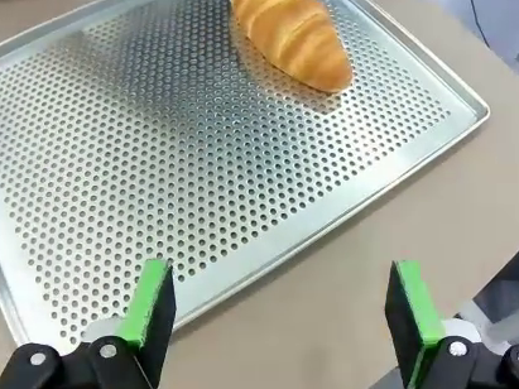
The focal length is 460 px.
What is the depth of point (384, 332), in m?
0.273
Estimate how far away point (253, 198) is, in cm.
31.7
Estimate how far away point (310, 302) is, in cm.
28.1
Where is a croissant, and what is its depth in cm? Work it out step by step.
Pixel: (292, 32)
Edges: (267, 61), (320, 2)
Apparent size = √((320 − 267)² + (61 − 2)²) = 79 px
True size ≈ 6.7 cm
Distance = focal length × true size ÷ apparent size = 460 × 6.7 ÷ 79 = 39.0 cm
